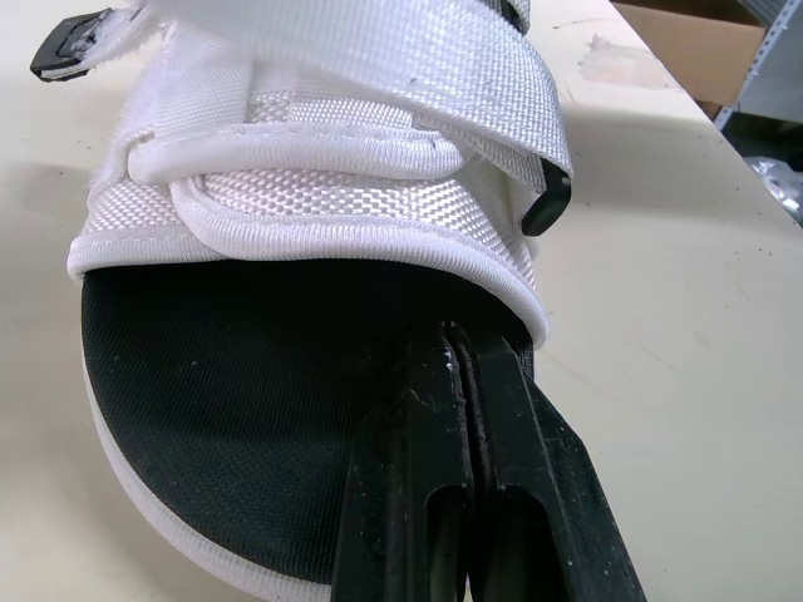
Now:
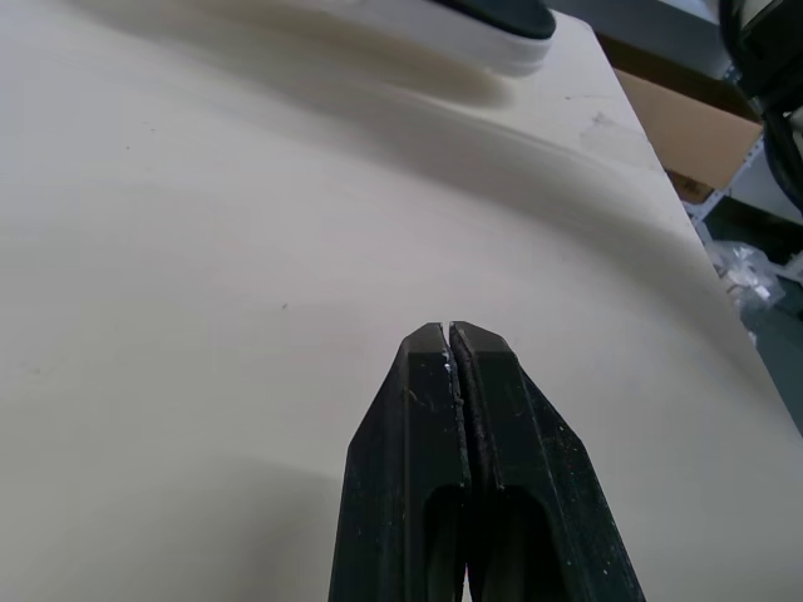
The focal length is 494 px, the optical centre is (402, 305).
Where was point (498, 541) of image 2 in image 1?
on the gripper
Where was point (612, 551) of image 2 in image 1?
on the gripper
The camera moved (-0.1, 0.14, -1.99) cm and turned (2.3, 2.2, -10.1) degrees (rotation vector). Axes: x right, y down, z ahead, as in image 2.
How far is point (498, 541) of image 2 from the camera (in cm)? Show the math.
Same point in image 1: it moves with the camera, so can't triangulate
Estimated depth ≈ 6.1 cm
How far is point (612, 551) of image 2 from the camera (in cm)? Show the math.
Same point in image 1: it moves with the camera, so can't triangulate
Estimated depth ≈ 5.5 cm
